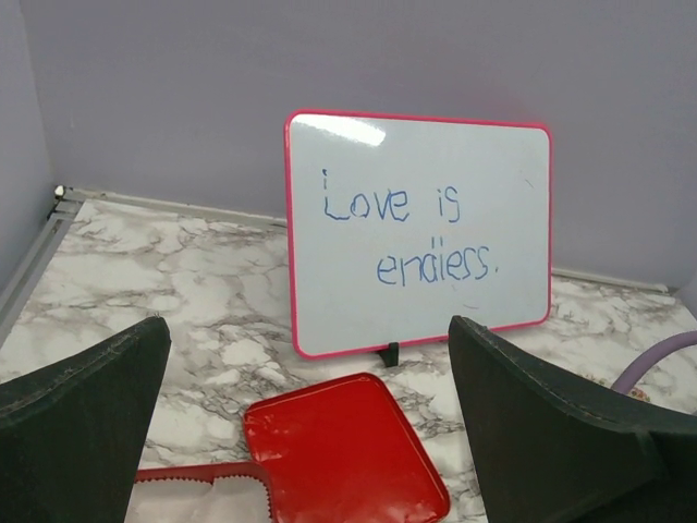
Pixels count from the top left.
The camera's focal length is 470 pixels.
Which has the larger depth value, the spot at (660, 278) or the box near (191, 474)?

The spot at (660, 278), by depth.

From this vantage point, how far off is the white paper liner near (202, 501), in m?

Roughly 0.430 m from the viewpoint.

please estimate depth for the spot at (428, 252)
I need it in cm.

It's roughly 63.7 cm from the lens.

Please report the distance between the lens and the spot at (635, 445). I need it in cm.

Roughly 6.1 cm.

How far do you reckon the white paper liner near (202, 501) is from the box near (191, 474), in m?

roughly 0.031 m

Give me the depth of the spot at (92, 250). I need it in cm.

Approximately 62.9 cm.

